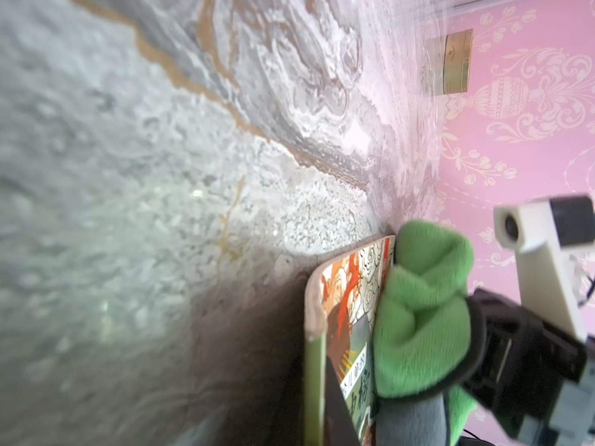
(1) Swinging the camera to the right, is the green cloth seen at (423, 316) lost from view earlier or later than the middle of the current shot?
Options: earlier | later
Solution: later
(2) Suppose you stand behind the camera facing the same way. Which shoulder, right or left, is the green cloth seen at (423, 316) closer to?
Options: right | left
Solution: right
